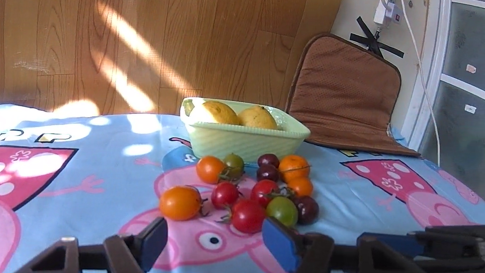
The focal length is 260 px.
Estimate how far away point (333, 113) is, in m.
0.59
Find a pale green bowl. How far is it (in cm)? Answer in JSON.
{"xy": [230, 140], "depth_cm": 31.3}
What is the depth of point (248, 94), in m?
0.55
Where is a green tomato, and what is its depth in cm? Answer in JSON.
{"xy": [281, 210], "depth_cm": 22.0}
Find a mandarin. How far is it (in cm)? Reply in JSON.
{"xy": [294, 166], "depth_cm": 29.5}
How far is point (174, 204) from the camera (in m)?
0.21
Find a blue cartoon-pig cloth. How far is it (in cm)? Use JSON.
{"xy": [75, 188], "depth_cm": 23.0}
